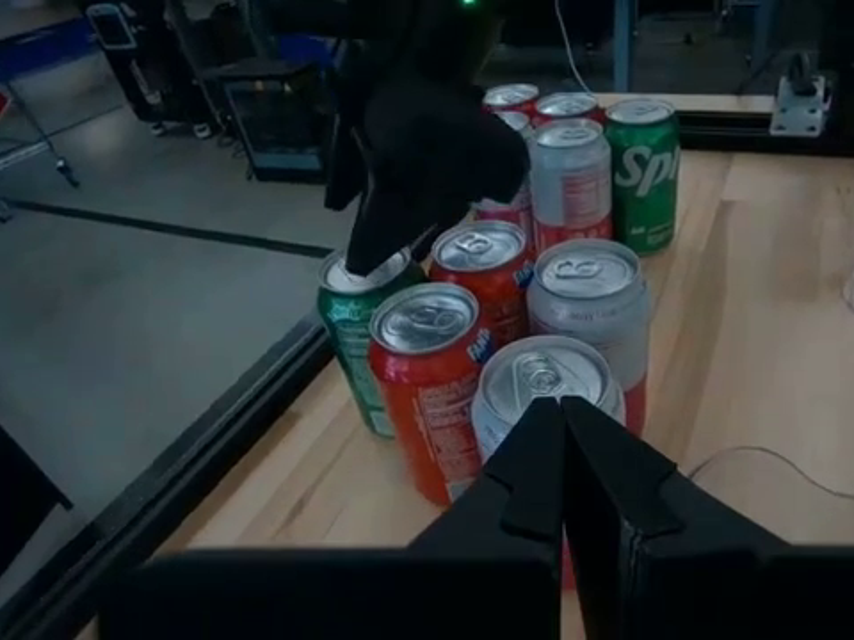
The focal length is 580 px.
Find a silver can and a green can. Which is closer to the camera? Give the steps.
Silver can: pixel (548, 367), depth ≈ 24.7 cm
Green can: pixel (643, 134), depth ≈ 44.5 cm
Comparison: 24.7 < 44.5
Closer: silver can
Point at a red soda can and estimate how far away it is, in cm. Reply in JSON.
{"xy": [481, 260], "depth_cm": 32.0}
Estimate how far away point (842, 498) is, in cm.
31.2
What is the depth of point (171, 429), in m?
1.66
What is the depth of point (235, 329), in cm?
200.7
